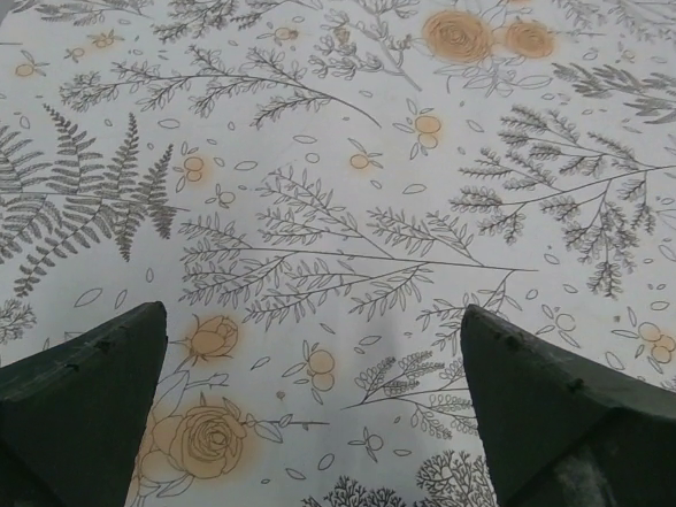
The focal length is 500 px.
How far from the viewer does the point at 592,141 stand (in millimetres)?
254

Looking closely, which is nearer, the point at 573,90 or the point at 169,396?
the point at 169,396

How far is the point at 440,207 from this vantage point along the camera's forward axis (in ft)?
0.760

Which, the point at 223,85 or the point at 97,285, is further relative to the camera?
the point at 223,85

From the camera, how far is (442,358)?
204 millimetres

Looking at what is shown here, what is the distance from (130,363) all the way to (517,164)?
200 mm

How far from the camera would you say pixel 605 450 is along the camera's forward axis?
2.96 inches

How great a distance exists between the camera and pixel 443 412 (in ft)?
0.643

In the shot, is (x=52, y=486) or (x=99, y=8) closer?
(x=52, y=486)

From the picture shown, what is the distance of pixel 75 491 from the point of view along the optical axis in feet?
0.302

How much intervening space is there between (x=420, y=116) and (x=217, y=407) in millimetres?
167

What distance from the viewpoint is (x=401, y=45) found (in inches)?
10.57

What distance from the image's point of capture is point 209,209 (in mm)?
220

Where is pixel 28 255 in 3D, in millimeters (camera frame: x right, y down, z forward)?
(-133, 1, 205)

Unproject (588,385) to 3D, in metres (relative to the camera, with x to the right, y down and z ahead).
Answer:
(0.043, 0.023, 0.087)

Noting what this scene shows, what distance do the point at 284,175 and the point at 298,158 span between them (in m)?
0.012

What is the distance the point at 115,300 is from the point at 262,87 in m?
0.127

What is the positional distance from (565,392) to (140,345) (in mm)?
99

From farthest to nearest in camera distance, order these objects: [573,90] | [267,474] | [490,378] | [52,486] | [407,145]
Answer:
[573,90], [407,145], [267,474], [490,378], [52,486]

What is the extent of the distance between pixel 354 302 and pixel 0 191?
16.7cm

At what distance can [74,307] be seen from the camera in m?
0.199

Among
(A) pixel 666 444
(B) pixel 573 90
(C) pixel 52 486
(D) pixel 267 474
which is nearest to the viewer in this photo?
(A) pixel 666 444

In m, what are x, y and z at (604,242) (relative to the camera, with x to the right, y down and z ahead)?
(0.123, -0.005, 0.232)
